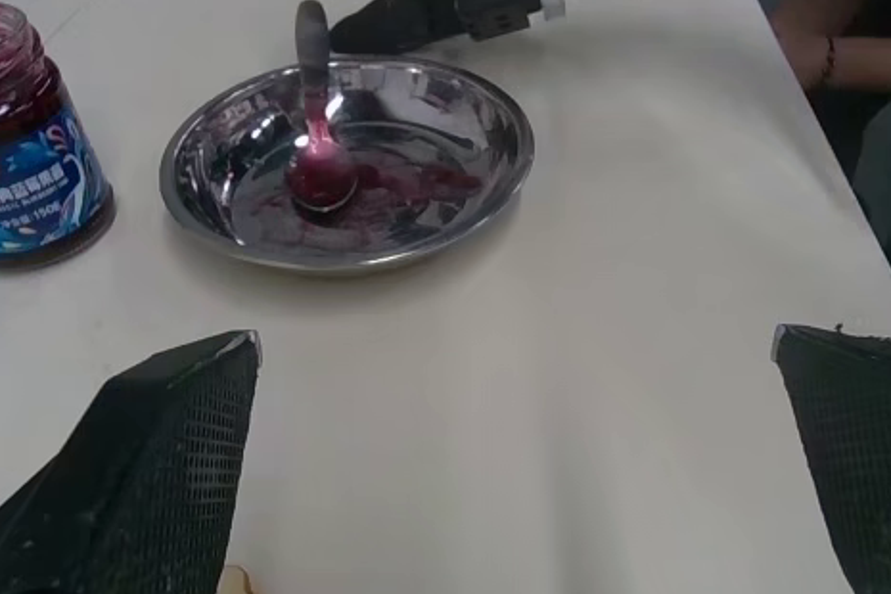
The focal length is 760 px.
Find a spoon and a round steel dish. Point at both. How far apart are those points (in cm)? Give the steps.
Spoon: at (324, 177), depth ≈ 29.4 cm
Round steel dish: at (439, 140), depth ≈ 31.9 cm
Offset across the image ≈ 4.8 cm
Depth offset = 31.9 − 29.4 = 2.5 cm
Total distance = √(offset across the image² + depth offset²) = √(4.8² + 2.5²) = 5.4 cm
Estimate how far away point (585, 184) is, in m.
0.306
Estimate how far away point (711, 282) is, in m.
0.265
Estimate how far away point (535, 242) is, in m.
0.281
